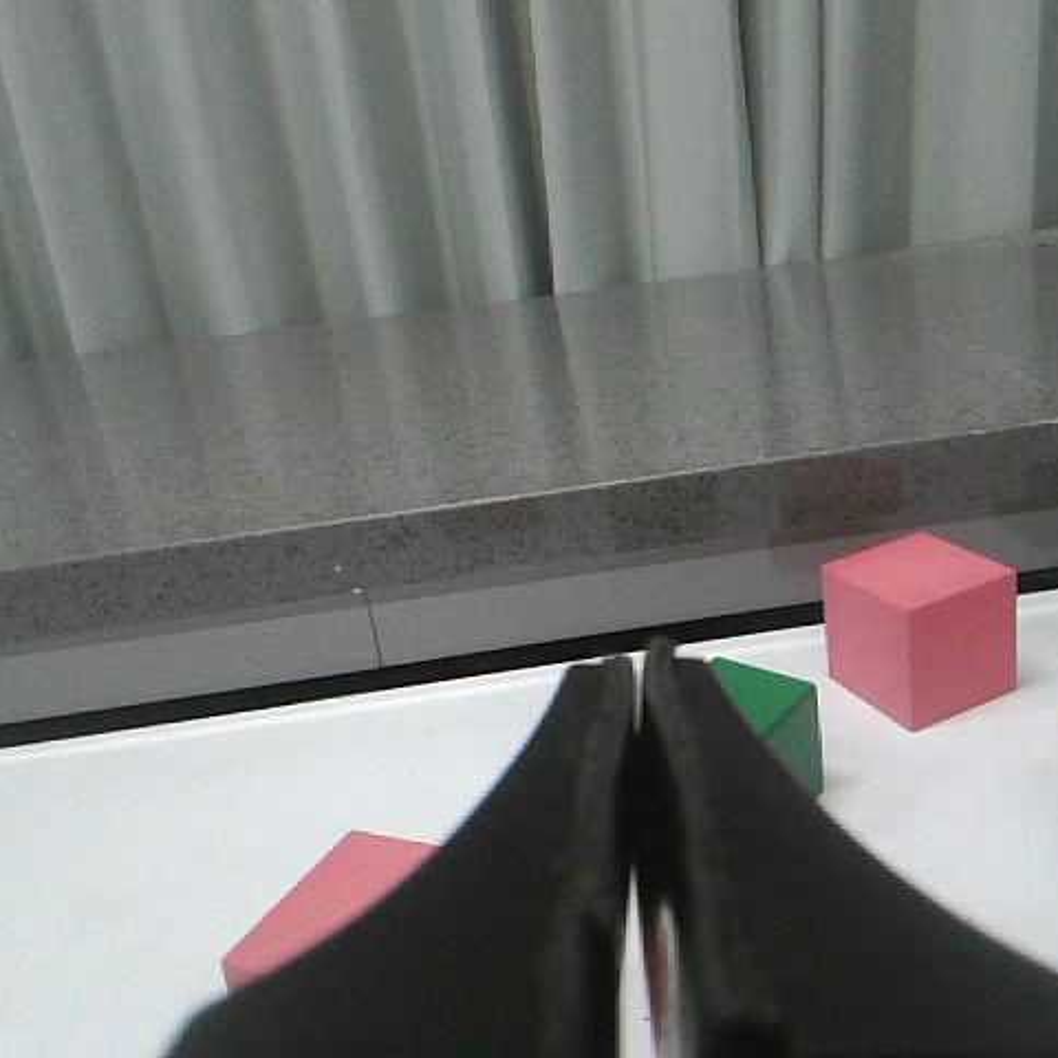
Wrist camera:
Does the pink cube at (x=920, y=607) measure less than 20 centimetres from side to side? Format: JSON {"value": true}
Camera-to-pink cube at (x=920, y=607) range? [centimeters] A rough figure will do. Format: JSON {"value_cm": 46}
